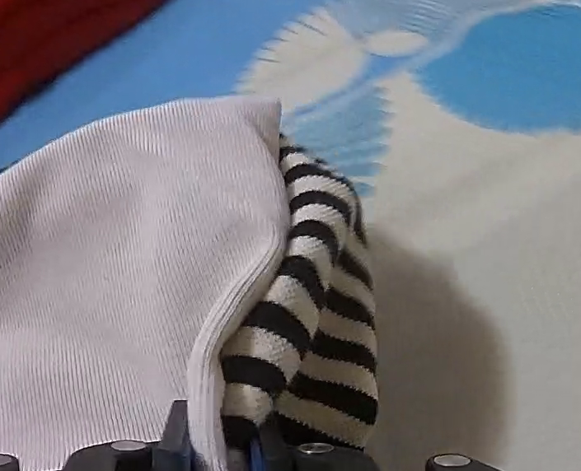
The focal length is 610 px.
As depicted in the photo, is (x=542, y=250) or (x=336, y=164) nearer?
(x=542, y=250)

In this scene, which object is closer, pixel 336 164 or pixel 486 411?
pixel 486 411

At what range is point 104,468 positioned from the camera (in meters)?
0.084

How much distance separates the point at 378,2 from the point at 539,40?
0.180 meters

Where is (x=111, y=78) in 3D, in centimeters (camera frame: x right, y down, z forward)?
(-21.9, -19.9, 73.2)

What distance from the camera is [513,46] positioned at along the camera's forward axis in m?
0.385

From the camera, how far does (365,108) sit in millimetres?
425

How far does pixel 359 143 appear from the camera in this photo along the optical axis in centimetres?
40.3

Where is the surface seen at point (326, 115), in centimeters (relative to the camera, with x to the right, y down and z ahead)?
(2.7, -8.7, 44.3)

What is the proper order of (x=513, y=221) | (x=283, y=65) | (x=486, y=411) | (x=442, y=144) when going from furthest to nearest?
(x=283, y=65) > (x=442, y=144) > (x=513, y=221) > (x=486, y=411)

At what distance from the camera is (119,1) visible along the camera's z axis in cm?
80.5

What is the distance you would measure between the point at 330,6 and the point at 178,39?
0.727 feet

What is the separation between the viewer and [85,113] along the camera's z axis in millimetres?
706

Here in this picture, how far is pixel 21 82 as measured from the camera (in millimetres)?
843

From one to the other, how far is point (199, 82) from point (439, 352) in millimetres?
402

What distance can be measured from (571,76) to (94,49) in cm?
70.0

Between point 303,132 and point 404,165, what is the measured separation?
0.332 ft

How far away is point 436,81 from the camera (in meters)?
0.403

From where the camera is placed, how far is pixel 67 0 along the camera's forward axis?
0.774m

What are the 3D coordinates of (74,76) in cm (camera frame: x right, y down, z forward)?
(-29.9, -22.9, 81.5)

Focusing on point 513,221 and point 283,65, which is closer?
point 513,221

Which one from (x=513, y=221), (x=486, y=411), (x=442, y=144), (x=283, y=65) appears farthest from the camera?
(x=283, y=65)

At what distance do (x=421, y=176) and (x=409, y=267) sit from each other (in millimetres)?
64
